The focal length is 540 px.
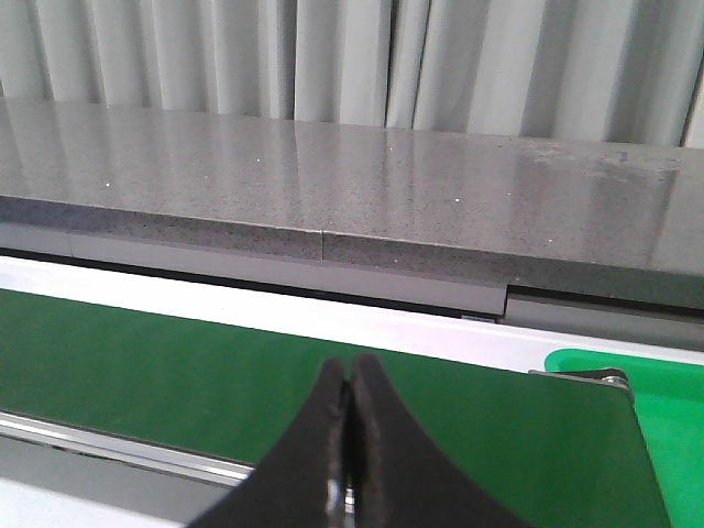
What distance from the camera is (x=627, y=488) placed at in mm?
339

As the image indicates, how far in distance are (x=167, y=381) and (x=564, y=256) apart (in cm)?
43.1

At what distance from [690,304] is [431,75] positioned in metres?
0.720

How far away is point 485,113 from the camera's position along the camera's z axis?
3.853ft

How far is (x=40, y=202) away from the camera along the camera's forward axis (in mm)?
724

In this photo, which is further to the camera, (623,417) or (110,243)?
(110,243)

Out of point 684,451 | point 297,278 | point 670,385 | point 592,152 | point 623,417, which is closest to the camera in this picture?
point 623,417

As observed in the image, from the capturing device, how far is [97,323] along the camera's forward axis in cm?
50.3

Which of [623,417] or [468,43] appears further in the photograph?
[468,43]

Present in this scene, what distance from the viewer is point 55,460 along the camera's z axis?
1.424ft

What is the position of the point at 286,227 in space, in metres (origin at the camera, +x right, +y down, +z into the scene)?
(-0.076, -0.029, 0.662)

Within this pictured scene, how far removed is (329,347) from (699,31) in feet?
3.310

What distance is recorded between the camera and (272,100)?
1259 mm

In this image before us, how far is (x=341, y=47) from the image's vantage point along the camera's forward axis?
1.179 meters

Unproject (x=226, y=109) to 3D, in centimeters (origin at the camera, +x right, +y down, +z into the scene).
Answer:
(-29.2, -33.7, 129.4)

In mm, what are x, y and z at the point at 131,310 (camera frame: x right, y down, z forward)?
(-209, 57, 524)

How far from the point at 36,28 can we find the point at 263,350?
131.0cm

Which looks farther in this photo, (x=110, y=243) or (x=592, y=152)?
(x=592, y=152)

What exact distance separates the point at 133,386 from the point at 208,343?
7.4cm

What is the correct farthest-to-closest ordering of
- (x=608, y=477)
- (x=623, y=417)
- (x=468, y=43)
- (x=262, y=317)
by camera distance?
(x=468, y=43), (x=262, y=317), (x=623, y=417), (x=608, y=477)

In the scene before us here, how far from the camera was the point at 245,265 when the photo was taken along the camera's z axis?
699 millimetres

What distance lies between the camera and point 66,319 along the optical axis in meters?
0.510

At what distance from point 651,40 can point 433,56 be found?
42.6 cm
